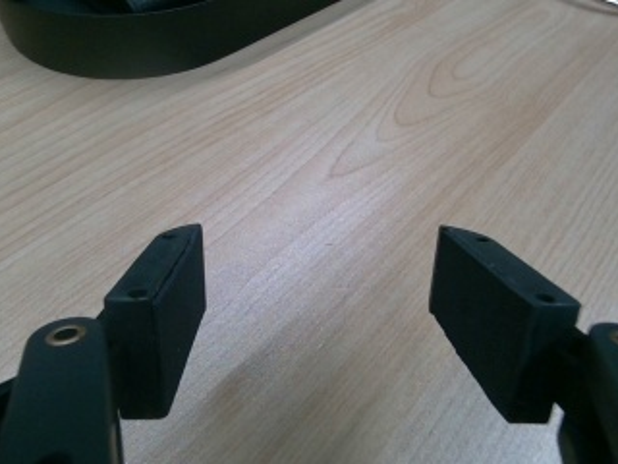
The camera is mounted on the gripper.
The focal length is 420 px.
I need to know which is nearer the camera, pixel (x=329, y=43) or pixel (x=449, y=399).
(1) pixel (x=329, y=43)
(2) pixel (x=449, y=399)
2

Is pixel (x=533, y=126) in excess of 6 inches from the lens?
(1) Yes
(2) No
1

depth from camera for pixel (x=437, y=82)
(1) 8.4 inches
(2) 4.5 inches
1

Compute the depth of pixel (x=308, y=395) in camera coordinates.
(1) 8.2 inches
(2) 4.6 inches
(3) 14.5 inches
2

